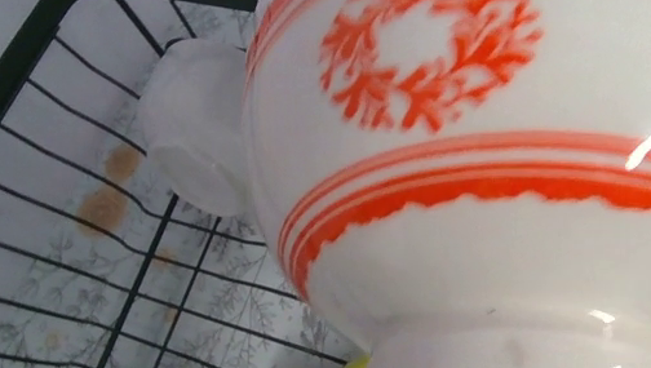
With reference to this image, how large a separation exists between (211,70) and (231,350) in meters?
0.179

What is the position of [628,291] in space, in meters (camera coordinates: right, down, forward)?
(0.034, 0.012, 0.059)

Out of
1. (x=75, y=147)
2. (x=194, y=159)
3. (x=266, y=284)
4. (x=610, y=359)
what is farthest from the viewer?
(x=75, y=147)

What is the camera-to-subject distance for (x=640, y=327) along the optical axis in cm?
6.0

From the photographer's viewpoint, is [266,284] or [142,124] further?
[266,284]

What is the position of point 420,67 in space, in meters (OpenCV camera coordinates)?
(0.011, -0.014, 0.065)

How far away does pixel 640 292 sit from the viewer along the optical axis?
59 millimetres

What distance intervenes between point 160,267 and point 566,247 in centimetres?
37.9

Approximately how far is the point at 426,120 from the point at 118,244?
1.299ft

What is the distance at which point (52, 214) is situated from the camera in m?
0.442

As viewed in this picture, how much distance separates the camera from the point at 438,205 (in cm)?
6.3

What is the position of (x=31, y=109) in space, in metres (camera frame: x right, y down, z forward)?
(-0.192, -0.049, 0.400)

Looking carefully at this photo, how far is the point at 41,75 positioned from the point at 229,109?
176 millimetres

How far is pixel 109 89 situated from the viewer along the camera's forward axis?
45.9 centimetres

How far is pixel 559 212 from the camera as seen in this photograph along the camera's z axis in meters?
0.058

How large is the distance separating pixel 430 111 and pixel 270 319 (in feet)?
1.061

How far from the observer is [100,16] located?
0.433m

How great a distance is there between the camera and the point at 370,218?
6.9 centimetres

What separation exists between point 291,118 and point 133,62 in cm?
42.7

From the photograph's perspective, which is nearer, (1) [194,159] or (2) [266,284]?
(1) [194,159]

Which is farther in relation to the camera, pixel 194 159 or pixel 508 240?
pixel 194 159

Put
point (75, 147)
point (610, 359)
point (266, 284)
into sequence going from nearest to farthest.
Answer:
point (610, 359), point (266, 284), point (75, 147)

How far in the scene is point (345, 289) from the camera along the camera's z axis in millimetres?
76
